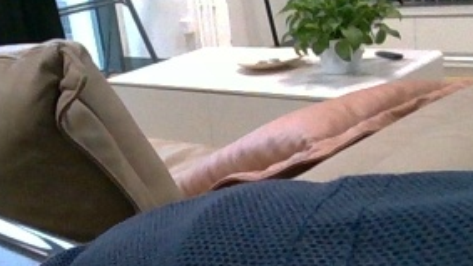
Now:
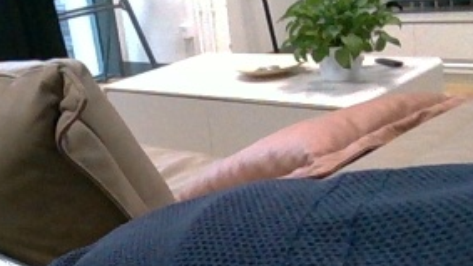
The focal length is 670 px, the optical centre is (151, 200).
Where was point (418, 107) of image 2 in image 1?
[416, 94]
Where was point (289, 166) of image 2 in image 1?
[288, 151]
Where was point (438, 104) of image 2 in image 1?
[436, 91]
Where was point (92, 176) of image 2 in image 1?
[92, 155]
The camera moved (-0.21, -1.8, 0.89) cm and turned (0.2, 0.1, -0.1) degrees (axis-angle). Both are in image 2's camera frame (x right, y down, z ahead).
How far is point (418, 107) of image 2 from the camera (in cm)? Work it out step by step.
Same point in image 1: (416, 94)
Lens distortion: small
Without the rotation = (416, 94) rotated by (-0.2, -0.1, 0.1) degrees = (415, 97)
Shift in y = 97 - 107 = -10 px
Pixels from centre = 97 - 200 = -103 px
Depth = (focal length * move down - pixels from centre * move ahead) / shift = (670 * (-1.8) - (-103) * 0.89) / (-10) = (-1206 - (-91.67)) / (-10) = -1114.33 / (-10) = 111.4 cm
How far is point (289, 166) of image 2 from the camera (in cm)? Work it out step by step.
Same point in image 1: (288, 151)
Lens distortion: small
Without the rotation = (288, 151) rotated by (-0.2, -0.1, 0.1) degrees = (287, 154)
Shift in y = 154 - 166 = -12 px
Pixels from centre = 154 - 200 = -46 px
Depth = (focal length * move down - pixels from centre * move ahead) / shift = (670 * (-1.8) - (-46) * 0.89) / (-12) = (-1206 - (-40.94)) / (-12) = -1165.06 / (-12) = 97.1 cm
